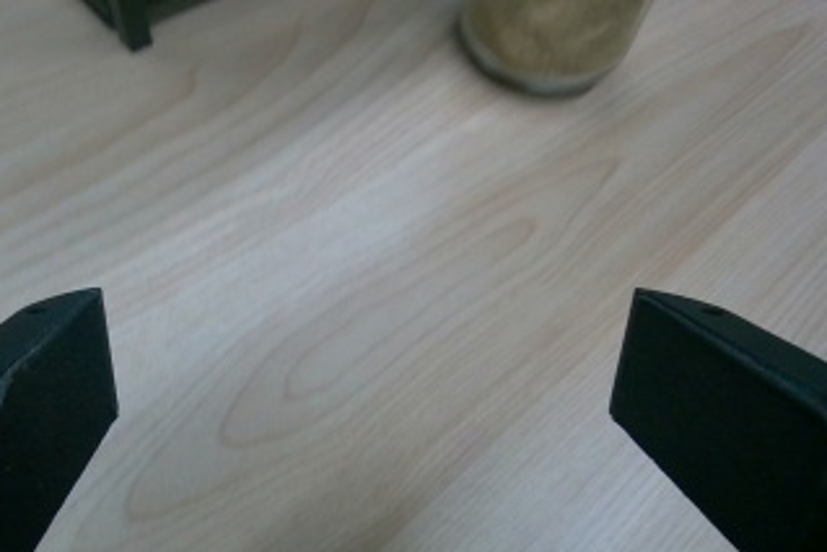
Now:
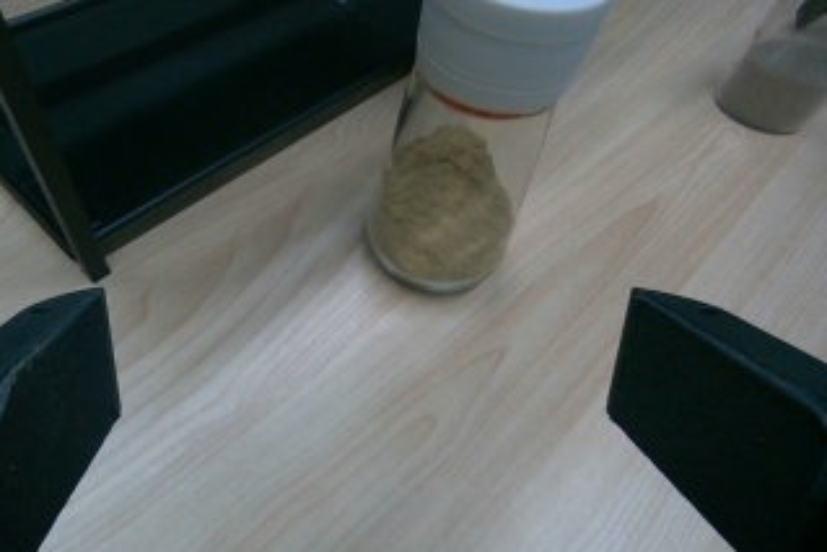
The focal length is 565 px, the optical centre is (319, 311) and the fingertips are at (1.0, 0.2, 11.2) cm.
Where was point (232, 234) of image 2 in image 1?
[297, 17]
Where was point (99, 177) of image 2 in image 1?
out of view
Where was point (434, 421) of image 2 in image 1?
[533, 225]
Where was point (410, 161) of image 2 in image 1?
out of view
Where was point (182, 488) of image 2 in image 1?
[230, 268]
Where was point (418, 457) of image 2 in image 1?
[513, 261]
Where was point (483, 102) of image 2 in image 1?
out of view
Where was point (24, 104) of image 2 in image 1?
out of view
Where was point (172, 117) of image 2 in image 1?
out of view
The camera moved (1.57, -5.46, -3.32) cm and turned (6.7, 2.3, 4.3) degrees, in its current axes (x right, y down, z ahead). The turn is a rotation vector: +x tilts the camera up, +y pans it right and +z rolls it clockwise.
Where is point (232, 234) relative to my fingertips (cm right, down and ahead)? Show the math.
Same point in image 1: (297, 17)
Lens distortion: small
Corrected for the turn = (297, 17) rotated by (-6.7, -2.3, -4.3) degrees = (257, 99)
Parallax in y = 99 − 234 = -135 px
Pixels from centre = 99 − 311 = -212 px
Depth = (focal length × move down − pixels from centre × move ahead) / parallax = (565 × (-5.46) − (-212) × (-3.32)) / (-135) = (-3084.9 − 703.84) / (-135) = -3788.74 / (-135) = 28.1 cm
Right of the camera = (x − centre x) × depth / focal length = (232 − 319) × 28.1 / 565 = -4.3 cm
Down from the camera = (y − centre y) × depth / focal length = (234 − 311) × 28.1 / 565 = -3.8 cm
Offset = (right, down, depth) − fingertips = (-4.3, -3.8, 28.1) − (1.0, 0.2, 11.2) = (-5.3, -4.0, 16.9) cm
Would the fingertips close on that exact spot? no
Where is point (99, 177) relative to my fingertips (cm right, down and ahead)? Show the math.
Same point in image 1: out of view, so can't triangulate
Depth ≈ 27.7 cm
Right of the camera = (x − centre x) × depth / focal length = (99 − 319) × 27.7 / 565 = -10.8 cm
Down from the camera = (y − centre y) × depth / focal length = (177 − 311) × 27.7 / 565 = -6.6 cm
Offset = (right, down, depth) − fingertips = (-10.8, -6.6, 27.7) − (1.0, 0.2, 11.2) = (-11.8, -6.8, 16.5) cm
Would the fingertips close on that exact spot? no
